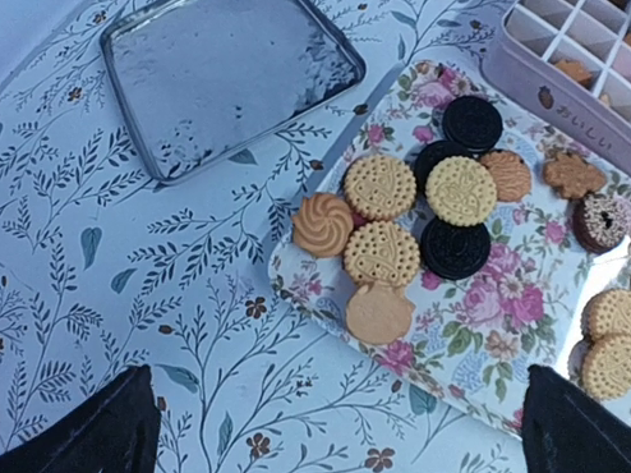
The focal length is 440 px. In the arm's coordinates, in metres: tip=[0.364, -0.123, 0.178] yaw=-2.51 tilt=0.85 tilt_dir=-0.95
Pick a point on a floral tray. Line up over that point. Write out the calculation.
Floral tray: pixel (501, 321)
Spot straight below the gripper: (336, 370)
Gap right in the image ≈ 0.108 m
Gap up in the image ≈ 0.026 m
Image right, in the arm's axes = (cos(yaw), sin(yaw)) = (cos(-2.51), sin(-2.51)) = (-0.807, -0.590)
Image up, in the arm's axes = (-sin(yaw), cos(yaw)) = (0.590, -0.807)
Move = gap right × image right + gap up × image up = 0.108 × (-0.807, -0.590) + 0.026 × (0.590, -0.807) = (-0.072, -0.085) m
Goal = tip + move = (0.364, -0.123) + (-0.072, -0.085) = (0.292, -0.208) m
Length of the move = √((-0.072)² + (-0.085)²) = 0.111 m
Lined up already (within 0.02 m)? 0.111 ≥ 0.02, so no
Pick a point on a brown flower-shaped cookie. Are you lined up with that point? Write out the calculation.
Brown flower-shaped cookie: pixel (572, 175)
Spot straight below the gripper: (336, 370)
Gap right in the image ≈ 0.177 m
Gap up in the image ≈ 0.126 m
Image right, in the arm's axes = (cos(yaw), sin(yaw)) = (cos(-2.51), sin(-2.51)) = (-0.807, -0.590)
Image up, in the arm's axes = (-sin(yaw), cos(yaw)) = (0.590, -0.807)
Move = gap right × image right + gap up × image up = 0.177 × (-0.807, -0.590) + 0.126 × (0.590, -0.807) = (-0.068, -0.206) m
Goal = tip + move = (0.364, -0.123) + (-0.068, -0.206) = (0.296, -0.329) m
Length of the move = √((-0.068)² + (-0.206)²) = 0.217 m
Lined up (within 0.02 m)? 0.217 ≥ 0.02, so no
